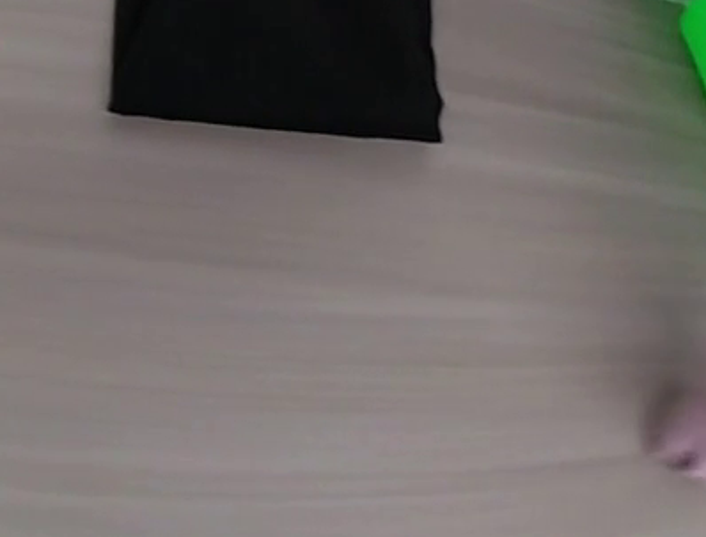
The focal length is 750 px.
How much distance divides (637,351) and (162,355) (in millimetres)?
332

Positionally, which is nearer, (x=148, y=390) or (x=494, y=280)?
(x=148, y=390)

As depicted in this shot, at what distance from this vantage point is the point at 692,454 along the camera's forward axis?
467 millimetres

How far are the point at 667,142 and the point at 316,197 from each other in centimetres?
35.3

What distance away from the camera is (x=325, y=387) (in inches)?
16.54

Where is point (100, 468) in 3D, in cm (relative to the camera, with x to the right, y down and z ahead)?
(-13.0, 10.4, 35.8)

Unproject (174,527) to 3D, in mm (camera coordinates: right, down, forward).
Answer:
(-92, 134, 359)

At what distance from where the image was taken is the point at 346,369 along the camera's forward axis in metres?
0.429

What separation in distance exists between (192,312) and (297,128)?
14.0 cm

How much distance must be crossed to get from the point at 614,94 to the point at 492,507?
390 mm

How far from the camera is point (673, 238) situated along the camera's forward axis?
0.578 metres

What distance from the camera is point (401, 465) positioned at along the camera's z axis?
0.417 m

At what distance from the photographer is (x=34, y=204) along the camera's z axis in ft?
1.315

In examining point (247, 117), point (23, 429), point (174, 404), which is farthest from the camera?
point (247, 117)

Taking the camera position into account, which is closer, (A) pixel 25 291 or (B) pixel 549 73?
(A) pixel 25 291

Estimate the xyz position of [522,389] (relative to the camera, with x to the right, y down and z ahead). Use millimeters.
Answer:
(108, 77, 465)

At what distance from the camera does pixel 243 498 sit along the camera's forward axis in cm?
37.8

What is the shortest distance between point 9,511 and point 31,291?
0.121 m

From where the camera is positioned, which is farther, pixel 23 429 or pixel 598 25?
pixel 598 25

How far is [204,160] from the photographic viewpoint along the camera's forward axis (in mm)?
453

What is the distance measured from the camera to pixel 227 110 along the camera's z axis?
0.453 meters

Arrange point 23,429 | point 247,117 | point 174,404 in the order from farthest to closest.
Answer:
1. point 247,117
2. point 174,404
3. point 23,429

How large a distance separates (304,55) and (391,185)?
103 mm
